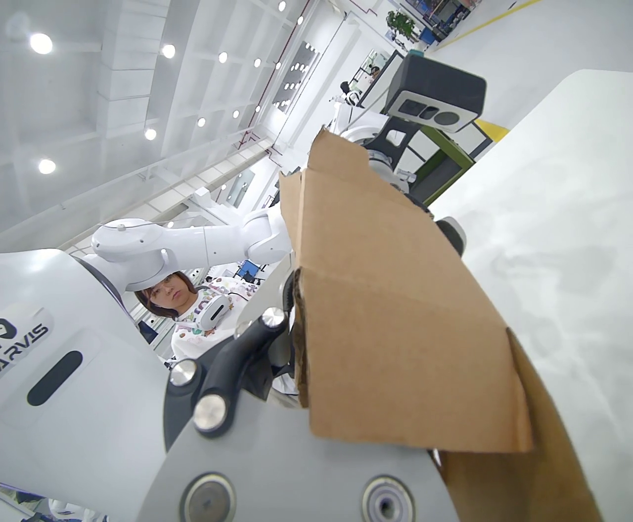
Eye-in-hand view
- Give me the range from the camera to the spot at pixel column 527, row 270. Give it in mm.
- Its depth is about 260 mm.
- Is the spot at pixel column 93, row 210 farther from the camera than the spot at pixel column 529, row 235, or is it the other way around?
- The spot at pixel column 93, row 210 is further.
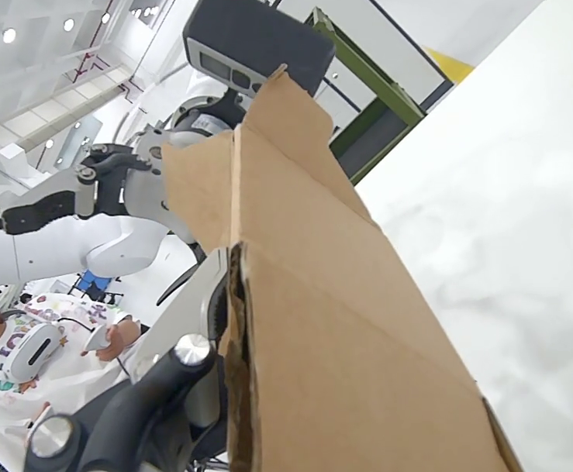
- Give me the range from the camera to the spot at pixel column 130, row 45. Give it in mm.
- Its depth is about 5718 mm.
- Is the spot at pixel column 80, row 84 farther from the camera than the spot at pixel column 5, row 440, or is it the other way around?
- The spot at pixel column 80, row 84 is further.
